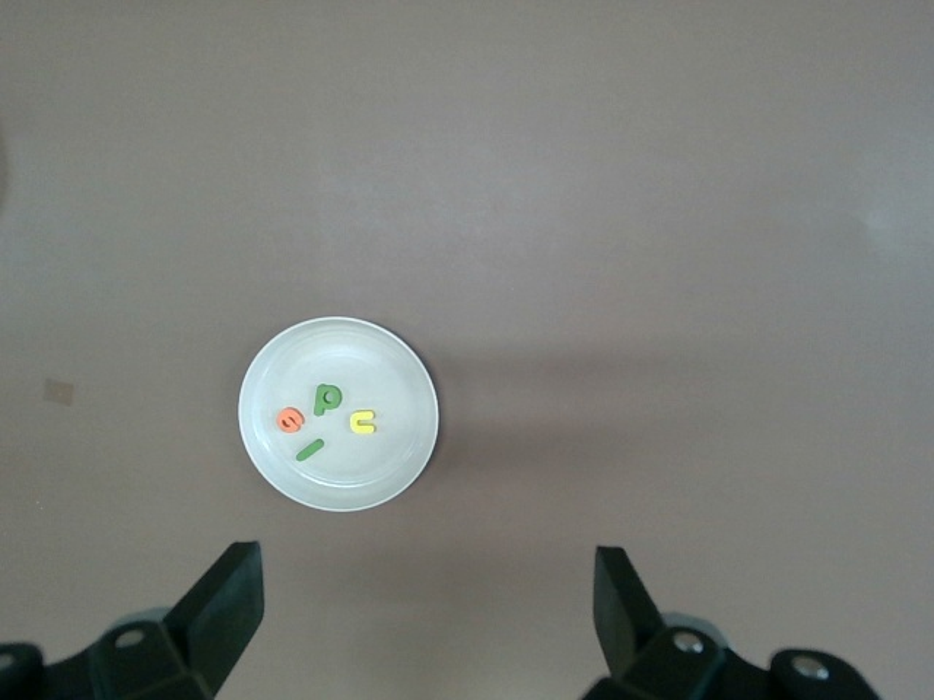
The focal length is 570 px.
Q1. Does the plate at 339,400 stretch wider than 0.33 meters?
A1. No

